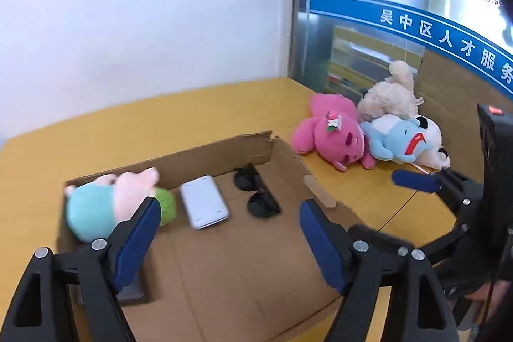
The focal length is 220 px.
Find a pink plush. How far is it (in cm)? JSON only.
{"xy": [333, 131], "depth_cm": 44.7}
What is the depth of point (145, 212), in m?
0.10
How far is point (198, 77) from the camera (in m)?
0.86
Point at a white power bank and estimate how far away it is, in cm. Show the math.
Pixel: (207, 208)
Endpoints: (186, 208), (221, 195)
Apparent size = √((221 − 186)² + (208 − 195)²) = 37 px
True size ≈ 6.6 cm
Depth = focal length × true size / apparent size = 220 × 6.6 / 37 = 39.2 cm
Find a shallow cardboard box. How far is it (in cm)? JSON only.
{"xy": [241, 284], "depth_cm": 26.9}
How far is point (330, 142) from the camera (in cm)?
45.5
